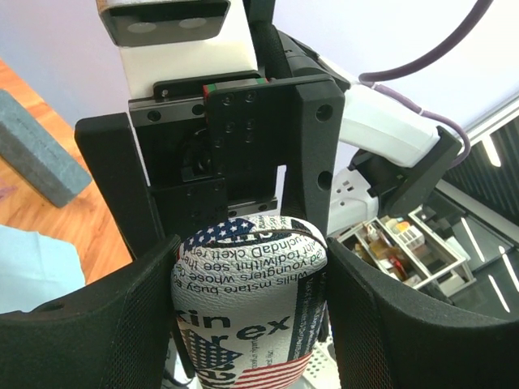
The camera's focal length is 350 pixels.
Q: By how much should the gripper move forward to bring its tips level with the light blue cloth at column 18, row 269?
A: 8.1 cm
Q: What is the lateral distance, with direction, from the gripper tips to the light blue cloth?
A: 23.5 cm to the left
